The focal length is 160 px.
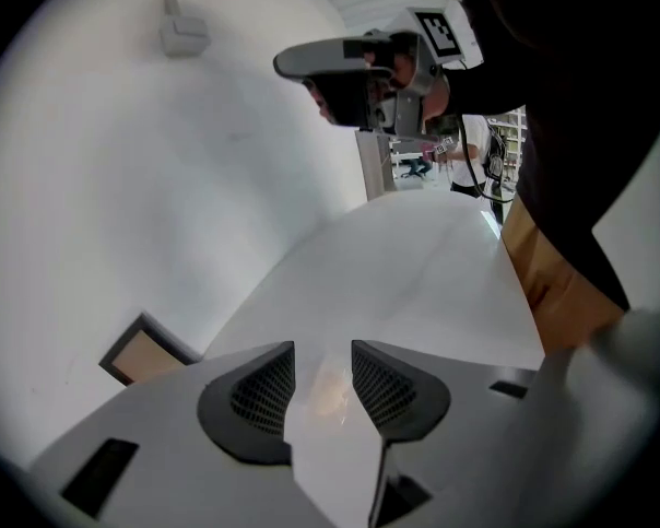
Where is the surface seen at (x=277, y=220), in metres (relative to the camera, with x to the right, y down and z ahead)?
(-0.139, -0.115, 0.411)

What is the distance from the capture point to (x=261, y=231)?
0.370 m

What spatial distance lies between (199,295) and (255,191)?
0.819 feet

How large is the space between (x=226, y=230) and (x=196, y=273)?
102 millimetres

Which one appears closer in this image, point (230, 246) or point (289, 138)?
point (230, 246)

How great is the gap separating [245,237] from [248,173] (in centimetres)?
14.6

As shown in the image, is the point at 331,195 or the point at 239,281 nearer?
the point at 239,281

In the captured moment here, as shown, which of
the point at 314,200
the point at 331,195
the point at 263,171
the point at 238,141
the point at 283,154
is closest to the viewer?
the point at 238,141

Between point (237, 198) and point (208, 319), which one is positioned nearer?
point (208, 319)

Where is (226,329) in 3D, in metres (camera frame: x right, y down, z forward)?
(-0.207, 0.134, 0.286)

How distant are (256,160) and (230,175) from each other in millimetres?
85

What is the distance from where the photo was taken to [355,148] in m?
0.910

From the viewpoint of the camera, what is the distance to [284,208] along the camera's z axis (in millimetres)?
431

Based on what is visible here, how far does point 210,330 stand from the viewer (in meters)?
0.263

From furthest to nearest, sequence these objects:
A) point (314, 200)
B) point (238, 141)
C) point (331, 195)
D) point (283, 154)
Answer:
point (331, 195), point (314, 200), point (283, 154), point (238, 141)

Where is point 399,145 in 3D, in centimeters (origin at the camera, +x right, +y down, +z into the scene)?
(144.7, -242.0, 282.0)

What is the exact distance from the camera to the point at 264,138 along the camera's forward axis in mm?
330

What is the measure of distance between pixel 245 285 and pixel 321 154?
55.7 centimetres

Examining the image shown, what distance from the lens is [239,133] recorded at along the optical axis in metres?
0.269

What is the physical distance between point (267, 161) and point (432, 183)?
4700 millimetres

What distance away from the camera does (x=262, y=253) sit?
0.378 metres

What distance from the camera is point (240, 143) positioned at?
0.909 feet

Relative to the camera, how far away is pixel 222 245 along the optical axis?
28.2 cm
